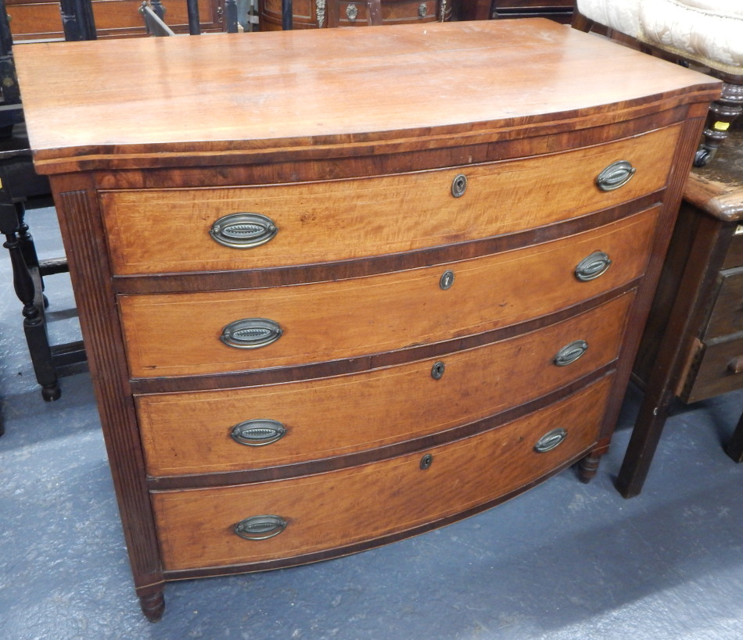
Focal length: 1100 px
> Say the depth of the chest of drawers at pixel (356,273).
1.679 m
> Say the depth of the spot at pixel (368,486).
1.943 m
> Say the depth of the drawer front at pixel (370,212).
1.631 m
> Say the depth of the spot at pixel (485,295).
1.810 m
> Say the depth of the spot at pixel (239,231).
1.579 m
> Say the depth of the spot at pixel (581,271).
1.896 m
